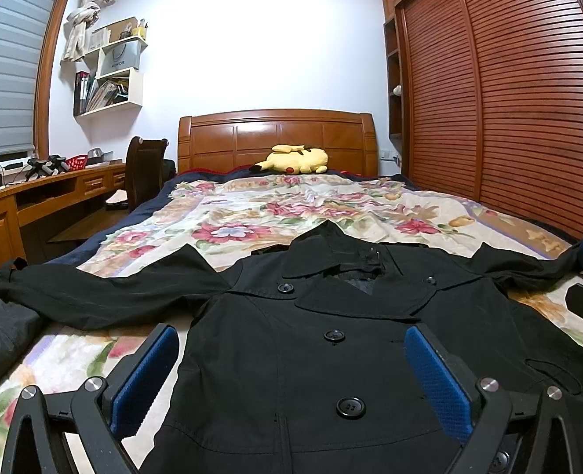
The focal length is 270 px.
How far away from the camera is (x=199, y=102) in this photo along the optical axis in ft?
5.759

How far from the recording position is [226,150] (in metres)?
1.783

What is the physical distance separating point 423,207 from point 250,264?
72.3 cm

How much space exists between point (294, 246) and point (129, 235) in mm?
527

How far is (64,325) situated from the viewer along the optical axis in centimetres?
27.3

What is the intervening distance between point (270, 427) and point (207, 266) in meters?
0.256

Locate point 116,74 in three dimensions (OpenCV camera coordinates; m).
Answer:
(-1.260, -1.202, 1.403)

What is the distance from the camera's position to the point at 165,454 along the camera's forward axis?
125 mm

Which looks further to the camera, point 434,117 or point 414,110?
point 414,110

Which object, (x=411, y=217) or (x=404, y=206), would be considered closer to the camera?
(x=411, y=217)

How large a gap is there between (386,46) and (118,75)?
81.03 inches

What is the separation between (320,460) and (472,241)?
656 mm

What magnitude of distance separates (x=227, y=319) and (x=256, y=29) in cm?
215.4

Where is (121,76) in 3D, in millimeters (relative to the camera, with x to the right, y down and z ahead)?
(-1235, -1192, 1443)

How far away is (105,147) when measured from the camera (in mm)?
1740

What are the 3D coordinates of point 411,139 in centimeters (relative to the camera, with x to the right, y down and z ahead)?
(77.2, -64.2, 156.5)

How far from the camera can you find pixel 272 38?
1663mm

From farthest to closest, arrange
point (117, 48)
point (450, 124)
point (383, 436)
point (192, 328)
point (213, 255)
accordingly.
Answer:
point (117, 48)
point (450, 124)
point (213, 255)
point (192, 328)
point (383, 436)

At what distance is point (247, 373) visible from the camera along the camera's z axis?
22.9 cm

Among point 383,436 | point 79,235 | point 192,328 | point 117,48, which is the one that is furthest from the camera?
point 117,48

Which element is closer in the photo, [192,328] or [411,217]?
[192,328]

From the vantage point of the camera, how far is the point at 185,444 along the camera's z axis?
13.9cm

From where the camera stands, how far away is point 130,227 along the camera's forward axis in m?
0.800
